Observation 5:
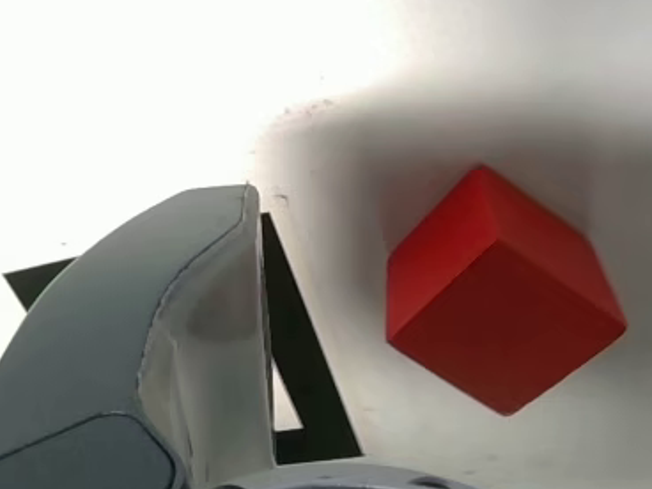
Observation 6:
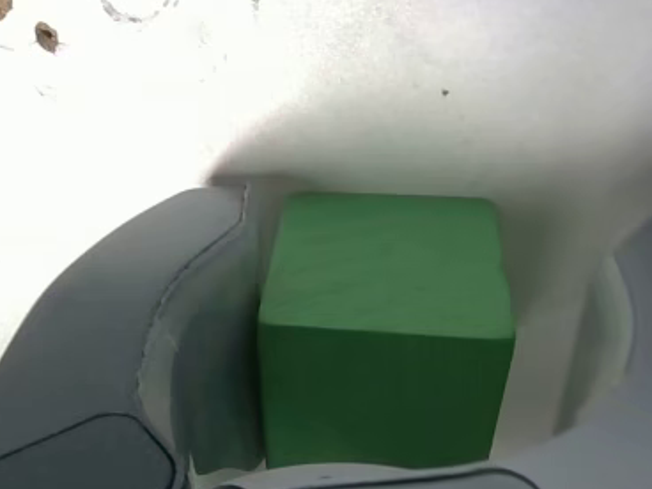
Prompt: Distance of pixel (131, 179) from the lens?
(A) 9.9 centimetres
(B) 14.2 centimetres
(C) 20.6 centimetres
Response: B

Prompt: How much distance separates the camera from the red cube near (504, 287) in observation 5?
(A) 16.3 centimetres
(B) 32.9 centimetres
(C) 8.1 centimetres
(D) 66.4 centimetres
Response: A

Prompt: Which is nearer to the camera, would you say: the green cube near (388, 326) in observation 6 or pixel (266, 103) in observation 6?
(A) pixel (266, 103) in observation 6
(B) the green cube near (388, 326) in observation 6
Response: B

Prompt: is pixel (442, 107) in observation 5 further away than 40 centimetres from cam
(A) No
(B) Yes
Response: A

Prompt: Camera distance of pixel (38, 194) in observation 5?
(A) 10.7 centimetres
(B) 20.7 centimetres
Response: B

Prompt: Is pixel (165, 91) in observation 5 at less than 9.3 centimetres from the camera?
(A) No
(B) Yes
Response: A

